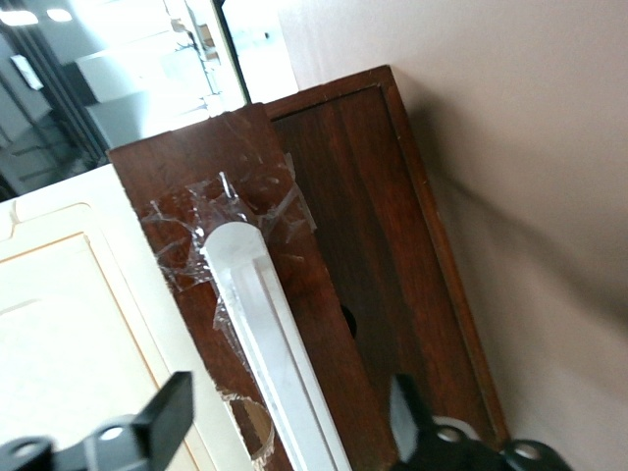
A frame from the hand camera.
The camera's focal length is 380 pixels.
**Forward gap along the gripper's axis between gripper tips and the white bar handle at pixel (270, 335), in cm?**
1.5

